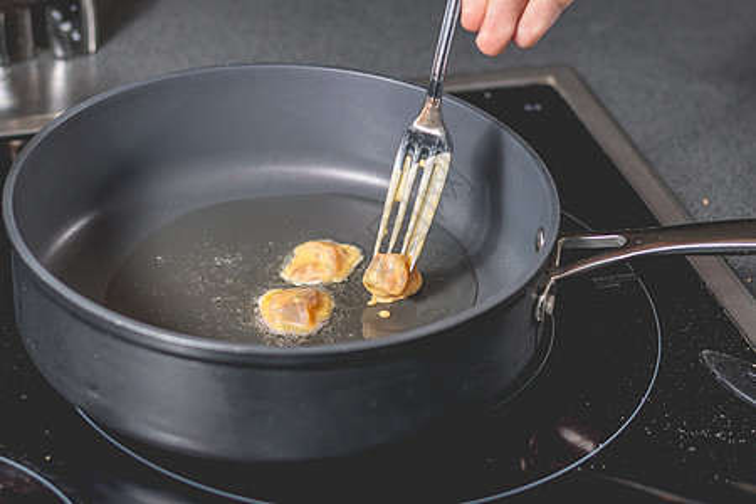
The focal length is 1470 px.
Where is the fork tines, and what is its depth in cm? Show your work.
Position in the image: (420, 192)
Edge pixels: (400, 252), (430, 131)
Apparent size = √((430 - 400)² + (252 - 131)²) = 125 px
Physical size ≈ 5.7 cm
Distance = focal length × physical size / apparent size = 1470 × 5.7 / 125 = 67.0 cm
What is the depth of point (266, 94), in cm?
73.6
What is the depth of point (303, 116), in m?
0.746
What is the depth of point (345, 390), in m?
0.545
